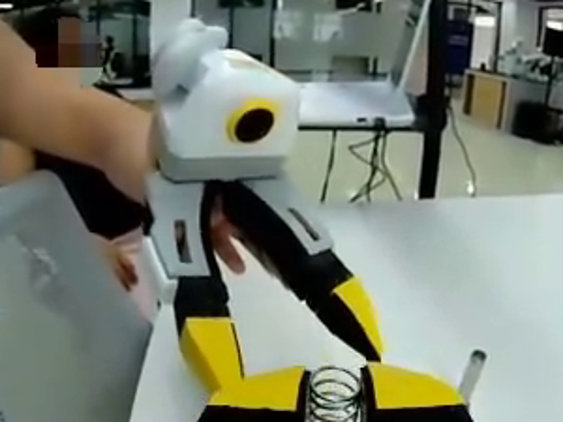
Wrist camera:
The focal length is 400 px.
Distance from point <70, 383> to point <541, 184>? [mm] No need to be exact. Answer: approx 3565 mm
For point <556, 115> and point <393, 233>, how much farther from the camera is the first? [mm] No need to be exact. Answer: It's 3440 mm deeper.
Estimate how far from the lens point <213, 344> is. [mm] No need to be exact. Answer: 167 mm from the camera.
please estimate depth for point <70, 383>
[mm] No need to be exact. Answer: Roughly 235 mm from the viewpoint.
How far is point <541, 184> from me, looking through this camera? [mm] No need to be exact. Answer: 2884 mm or so.
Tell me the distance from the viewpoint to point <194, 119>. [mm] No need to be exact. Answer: 186 mm.
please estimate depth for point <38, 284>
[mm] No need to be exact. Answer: Point <38, 284> sits about 246 mm away.
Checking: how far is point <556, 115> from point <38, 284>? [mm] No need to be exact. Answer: The distance is about 5283 mm.
